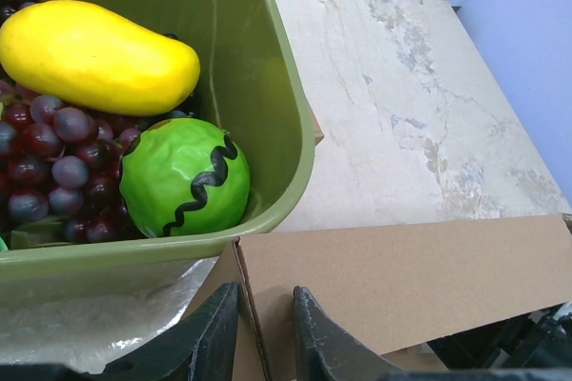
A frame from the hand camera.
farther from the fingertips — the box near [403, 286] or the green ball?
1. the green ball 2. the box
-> 1. the green ball
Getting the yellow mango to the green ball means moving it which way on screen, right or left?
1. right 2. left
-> 1. right
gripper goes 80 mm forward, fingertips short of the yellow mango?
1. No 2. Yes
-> 2. Yes
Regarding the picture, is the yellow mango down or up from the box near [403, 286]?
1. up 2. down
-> 1. up
